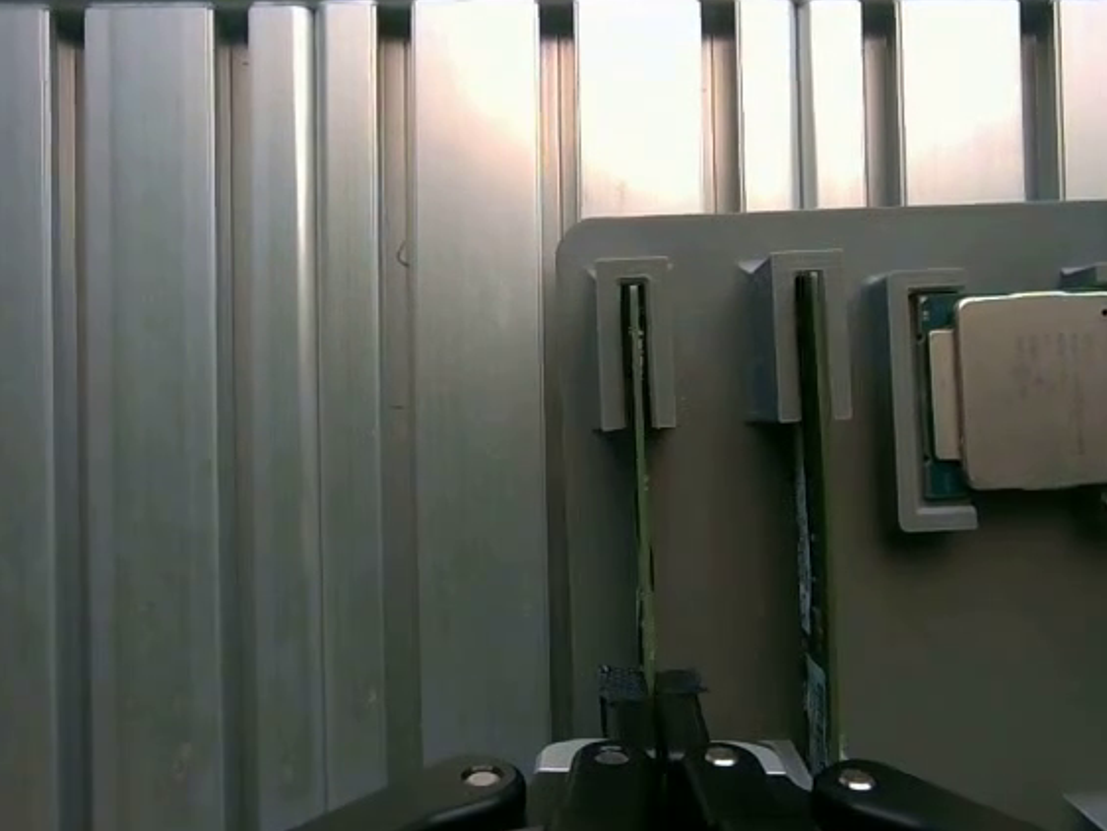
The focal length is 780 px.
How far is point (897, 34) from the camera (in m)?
0.190
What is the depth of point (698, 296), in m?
0.183
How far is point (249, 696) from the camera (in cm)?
18.4
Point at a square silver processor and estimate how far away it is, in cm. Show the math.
Location: (1042, 357)
Endpoints: (1039, 294), (1048, 489)
Apparent size = sqrt((1048 - 1039)^2 + (489 - 294)^2) = 195 px
True size ≈ 4.3 cm
Distance from the camera = focal length * true size / apparent size = 780 * 4.3 / 195 = 17.2 cm
